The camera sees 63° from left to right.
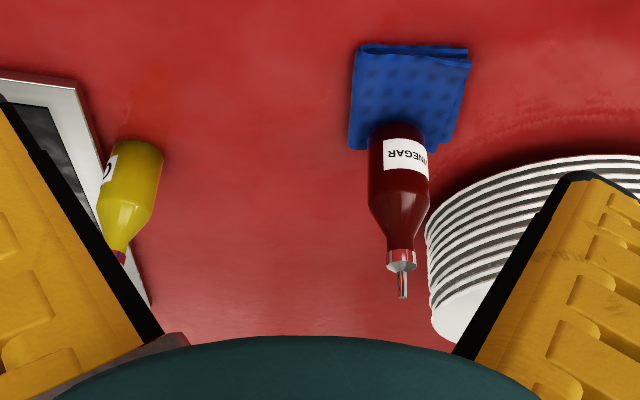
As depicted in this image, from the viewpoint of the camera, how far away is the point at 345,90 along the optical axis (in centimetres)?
45.0

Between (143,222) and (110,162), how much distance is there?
6.8cm

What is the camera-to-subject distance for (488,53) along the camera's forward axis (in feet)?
1.337

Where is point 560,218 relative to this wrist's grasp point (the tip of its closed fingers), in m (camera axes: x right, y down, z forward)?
(0.052, 0.006, -0.017)

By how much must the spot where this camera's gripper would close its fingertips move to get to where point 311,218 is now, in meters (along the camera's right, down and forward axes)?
(-0.005, 0.026, 0.537)

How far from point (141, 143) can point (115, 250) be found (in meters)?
0.112

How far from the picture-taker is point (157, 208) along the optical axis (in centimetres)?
64.7

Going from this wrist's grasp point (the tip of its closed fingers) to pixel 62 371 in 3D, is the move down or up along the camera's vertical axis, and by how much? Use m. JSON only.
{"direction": "down", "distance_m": 0.022}

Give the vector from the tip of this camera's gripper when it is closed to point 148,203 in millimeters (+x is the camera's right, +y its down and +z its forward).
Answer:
(-160, 6, 387)

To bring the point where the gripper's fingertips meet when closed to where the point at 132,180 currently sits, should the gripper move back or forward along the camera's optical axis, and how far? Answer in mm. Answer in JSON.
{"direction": "forward", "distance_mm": 381}

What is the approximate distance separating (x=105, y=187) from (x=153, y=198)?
4.5 cm

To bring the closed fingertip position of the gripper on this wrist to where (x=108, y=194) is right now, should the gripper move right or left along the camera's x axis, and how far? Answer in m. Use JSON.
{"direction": "left", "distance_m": 0.192}

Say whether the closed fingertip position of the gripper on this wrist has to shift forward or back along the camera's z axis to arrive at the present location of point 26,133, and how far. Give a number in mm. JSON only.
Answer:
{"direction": "back", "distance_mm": 26}

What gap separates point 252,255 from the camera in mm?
761

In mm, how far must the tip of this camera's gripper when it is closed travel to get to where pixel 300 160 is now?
429

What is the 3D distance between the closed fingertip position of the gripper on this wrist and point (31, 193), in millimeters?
55

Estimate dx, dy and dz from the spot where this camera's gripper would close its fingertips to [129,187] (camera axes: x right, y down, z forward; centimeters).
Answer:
(-17.5, -0.9, 37.7)

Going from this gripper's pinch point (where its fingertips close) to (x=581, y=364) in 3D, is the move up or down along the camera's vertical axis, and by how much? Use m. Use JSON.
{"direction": "down", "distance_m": 0.025}

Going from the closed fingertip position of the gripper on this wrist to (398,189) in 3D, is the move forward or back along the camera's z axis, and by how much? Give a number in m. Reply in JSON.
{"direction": "forward", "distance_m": 0.298}

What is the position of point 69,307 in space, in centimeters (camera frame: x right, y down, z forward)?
(-3.1, 1.3, 6.4)
